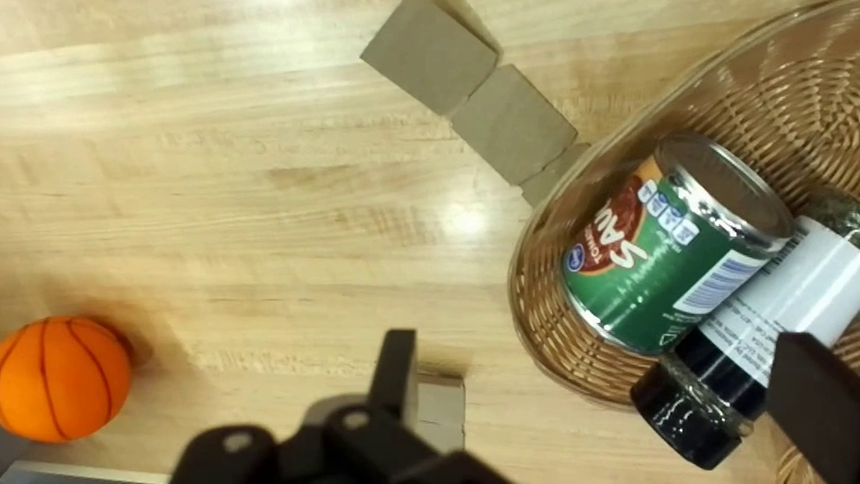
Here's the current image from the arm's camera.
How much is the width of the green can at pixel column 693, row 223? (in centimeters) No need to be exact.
6 cm
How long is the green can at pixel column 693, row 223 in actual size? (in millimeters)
97 mm
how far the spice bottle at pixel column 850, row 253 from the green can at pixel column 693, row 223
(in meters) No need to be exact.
0.07 m
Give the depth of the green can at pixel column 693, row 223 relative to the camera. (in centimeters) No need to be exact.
24 cm
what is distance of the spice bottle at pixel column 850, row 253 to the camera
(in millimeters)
256 mm
